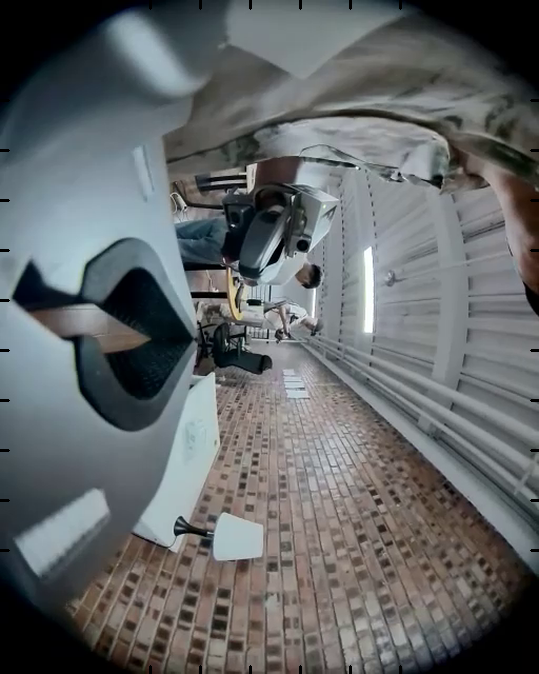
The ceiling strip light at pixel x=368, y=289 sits 5.9 feet from the camera.
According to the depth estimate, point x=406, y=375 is 4.3 feet from the camera.
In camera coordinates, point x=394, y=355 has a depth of 6.5 feet.
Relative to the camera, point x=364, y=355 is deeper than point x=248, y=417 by 2.4 feet.
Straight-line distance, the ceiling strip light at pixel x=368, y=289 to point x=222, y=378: 7.9 feet.
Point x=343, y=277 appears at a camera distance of 12.7 feet.
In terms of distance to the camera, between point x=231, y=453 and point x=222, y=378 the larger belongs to point x=222, y=378.
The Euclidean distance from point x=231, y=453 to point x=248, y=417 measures 1.6 feet.
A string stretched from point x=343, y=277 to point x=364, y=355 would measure 8.6 feet.
